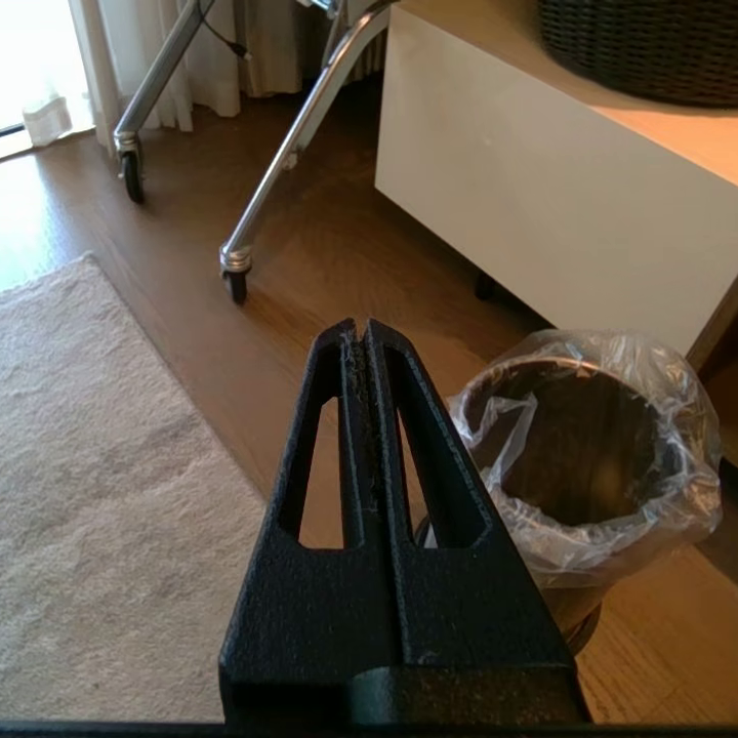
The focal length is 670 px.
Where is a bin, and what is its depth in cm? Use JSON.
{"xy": [585, 450], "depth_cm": 69.1}
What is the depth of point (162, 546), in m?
0.856
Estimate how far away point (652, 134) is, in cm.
70.4
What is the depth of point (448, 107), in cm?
93.2
